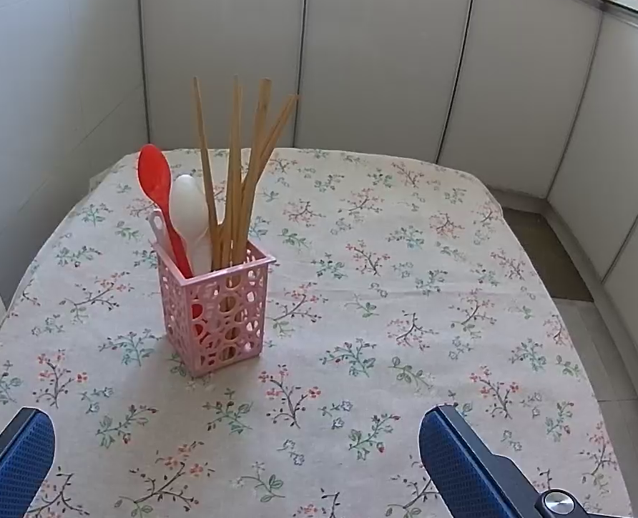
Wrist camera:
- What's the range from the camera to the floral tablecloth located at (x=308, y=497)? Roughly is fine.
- The camera sees the floral tablecloth located at (x=308, y=497) at a depth of 29 centimetres.
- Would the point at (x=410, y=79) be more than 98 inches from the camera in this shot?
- No
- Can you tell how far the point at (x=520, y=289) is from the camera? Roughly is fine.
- The point at (x=520, y=289) sits 52 centimetres from the camera.
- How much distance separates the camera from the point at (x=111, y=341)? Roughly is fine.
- In camera coordinates, the point at (x=111, y=341) has a depth of 37 centimetres.
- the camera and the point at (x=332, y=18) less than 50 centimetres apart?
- No
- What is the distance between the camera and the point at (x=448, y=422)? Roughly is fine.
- The camera is separated from the point at (x=448, y=422) by 10 centimetres.
